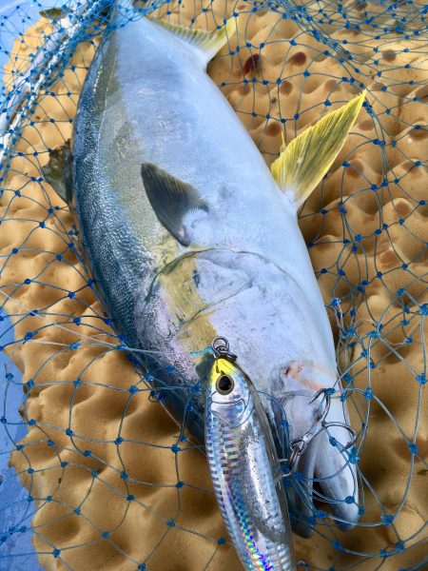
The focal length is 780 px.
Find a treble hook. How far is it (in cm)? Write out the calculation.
Pixel: (311, 435)
Endpoints: (286, 464), (330, 395)
Apparent size = sqrt((330 - 286)^2 + (464 - 395)^2) = 82 px
Actual size ≈ 5.1 cm
Distance = focal length * actual size / apparent size = 780 * 5.1 / 82 = 48.5 cm
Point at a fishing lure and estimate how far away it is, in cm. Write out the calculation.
Pixel: (245, 466)
Endpoints: (217, 337), (270, 569)
Apparent size = sqrt((270 - 217)^2 + (569 - 337)^2) = 238 px
Actual size ≈ 14.0 cm
Distance = focal length * actual size / apparent size = 780 * 14.0 / 238 = 45.9 cm
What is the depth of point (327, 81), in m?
0.718
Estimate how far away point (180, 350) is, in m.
0.525
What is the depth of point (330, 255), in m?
0.635
